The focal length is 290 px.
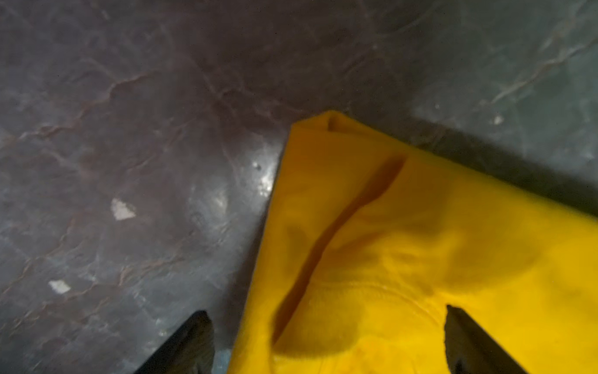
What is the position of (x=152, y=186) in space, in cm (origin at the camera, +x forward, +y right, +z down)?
(10.4, -4.9, -0.1)

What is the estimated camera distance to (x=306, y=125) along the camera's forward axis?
0.089 metres

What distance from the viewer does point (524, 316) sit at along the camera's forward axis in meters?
0.112

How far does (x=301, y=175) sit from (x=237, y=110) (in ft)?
0.088

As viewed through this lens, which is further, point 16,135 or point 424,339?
point 424,339

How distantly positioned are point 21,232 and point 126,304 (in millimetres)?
45

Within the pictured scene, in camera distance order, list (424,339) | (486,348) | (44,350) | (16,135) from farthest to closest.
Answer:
(44,350)
(424,339)
(16,135)
(486,348)

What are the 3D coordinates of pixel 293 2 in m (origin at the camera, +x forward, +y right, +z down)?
(0.073, -0.001, -0.045)

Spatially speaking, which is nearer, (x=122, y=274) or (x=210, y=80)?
(x=210, y=80)

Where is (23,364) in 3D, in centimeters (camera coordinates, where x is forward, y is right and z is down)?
(15.9, -13.1, 7.8)

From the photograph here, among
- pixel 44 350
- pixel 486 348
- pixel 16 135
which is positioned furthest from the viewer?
pixel 44 350

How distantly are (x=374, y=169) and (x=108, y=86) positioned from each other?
8.1cm

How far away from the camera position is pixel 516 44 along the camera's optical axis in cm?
7.5

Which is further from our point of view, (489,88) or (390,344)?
(390,344)

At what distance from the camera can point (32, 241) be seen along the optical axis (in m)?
0.118

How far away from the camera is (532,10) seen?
0.231 feet

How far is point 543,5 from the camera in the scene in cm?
7.0

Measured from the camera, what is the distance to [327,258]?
101 mm

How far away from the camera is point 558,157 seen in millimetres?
92

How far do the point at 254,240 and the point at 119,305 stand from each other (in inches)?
2.70

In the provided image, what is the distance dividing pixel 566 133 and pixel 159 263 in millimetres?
153

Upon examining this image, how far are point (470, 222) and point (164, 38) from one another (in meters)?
0.106

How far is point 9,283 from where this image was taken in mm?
130
